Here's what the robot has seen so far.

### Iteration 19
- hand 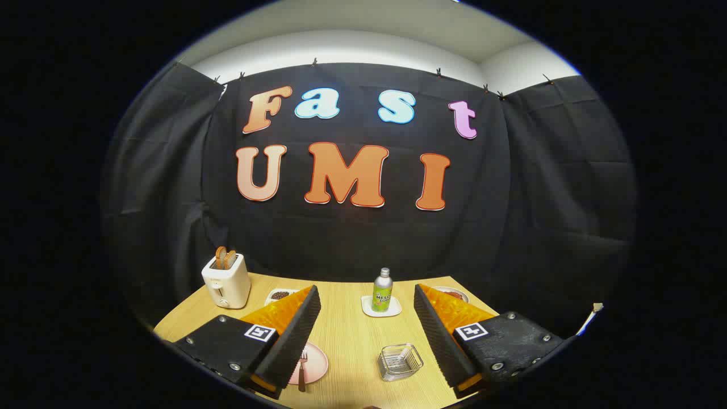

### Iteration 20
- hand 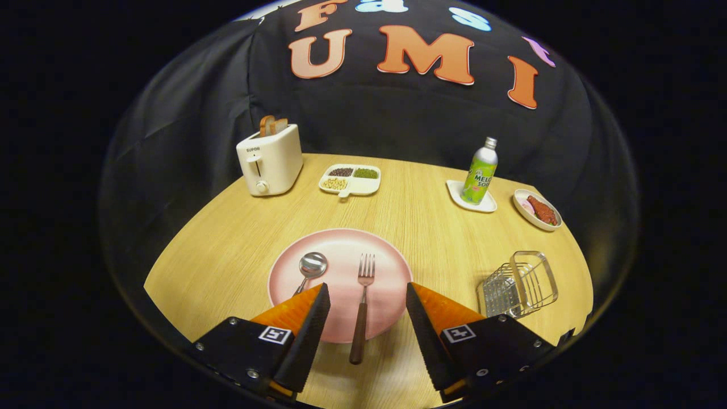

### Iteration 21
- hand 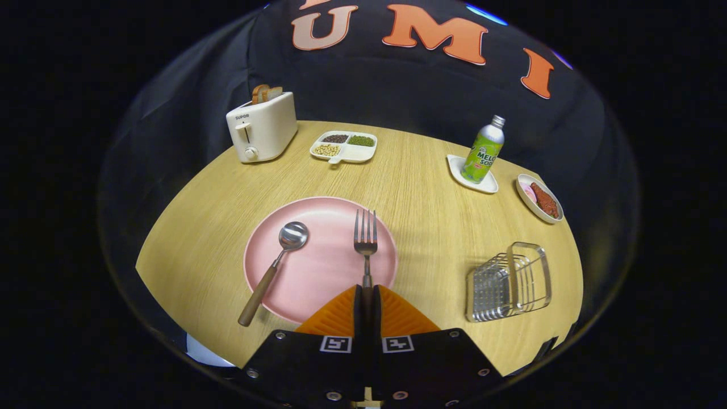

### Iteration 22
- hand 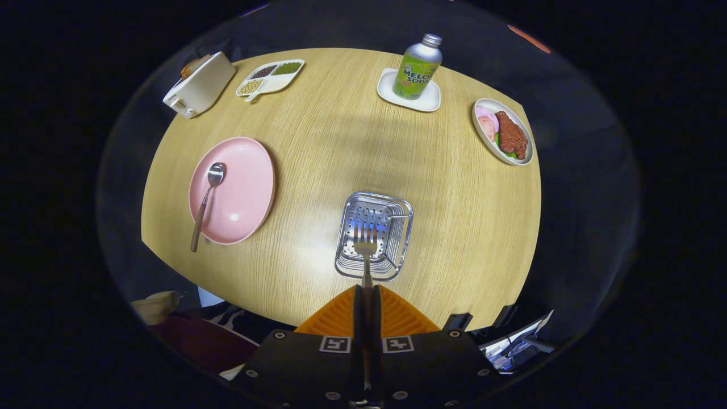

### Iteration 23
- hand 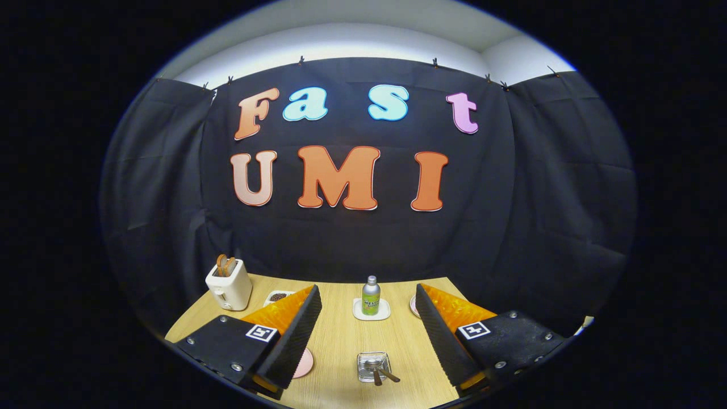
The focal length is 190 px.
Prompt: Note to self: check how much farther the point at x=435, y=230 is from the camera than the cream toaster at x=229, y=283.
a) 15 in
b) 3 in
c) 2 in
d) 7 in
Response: a

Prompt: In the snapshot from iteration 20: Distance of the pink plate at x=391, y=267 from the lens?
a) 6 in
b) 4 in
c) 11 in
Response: c

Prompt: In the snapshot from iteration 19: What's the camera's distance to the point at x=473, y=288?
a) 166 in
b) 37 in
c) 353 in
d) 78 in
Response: b

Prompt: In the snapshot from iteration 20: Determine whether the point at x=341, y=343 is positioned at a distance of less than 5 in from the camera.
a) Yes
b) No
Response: b

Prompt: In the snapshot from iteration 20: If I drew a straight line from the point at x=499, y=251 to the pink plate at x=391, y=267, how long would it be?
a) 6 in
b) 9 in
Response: b

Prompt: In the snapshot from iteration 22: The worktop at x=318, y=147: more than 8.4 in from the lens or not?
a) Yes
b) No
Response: a

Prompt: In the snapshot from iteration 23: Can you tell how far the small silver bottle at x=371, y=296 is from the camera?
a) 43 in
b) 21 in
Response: b

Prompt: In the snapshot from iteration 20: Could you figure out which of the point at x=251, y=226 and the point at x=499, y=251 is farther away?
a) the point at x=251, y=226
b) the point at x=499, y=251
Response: a

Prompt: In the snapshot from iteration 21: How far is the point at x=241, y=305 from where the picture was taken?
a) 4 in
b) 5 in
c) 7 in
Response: c

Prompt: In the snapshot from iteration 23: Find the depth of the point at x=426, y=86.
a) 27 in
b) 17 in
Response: a

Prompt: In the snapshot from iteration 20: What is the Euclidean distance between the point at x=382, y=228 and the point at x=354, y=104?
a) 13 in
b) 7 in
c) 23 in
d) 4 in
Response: c

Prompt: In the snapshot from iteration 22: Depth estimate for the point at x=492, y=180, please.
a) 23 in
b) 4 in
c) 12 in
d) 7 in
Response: c

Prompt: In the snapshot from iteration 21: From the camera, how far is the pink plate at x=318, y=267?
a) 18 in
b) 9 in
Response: b

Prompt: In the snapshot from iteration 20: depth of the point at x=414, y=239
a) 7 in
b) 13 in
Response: b

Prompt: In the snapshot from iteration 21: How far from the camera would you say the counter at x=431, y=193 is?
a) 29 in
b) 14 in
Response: b

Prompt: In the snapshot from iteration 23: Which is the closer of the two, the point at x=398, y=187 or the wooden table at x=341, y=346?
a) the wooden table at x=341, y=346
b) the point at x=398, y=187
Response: a

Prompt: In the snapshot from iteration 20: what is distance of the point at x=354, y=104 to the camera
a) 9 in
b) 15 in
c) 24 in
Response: c

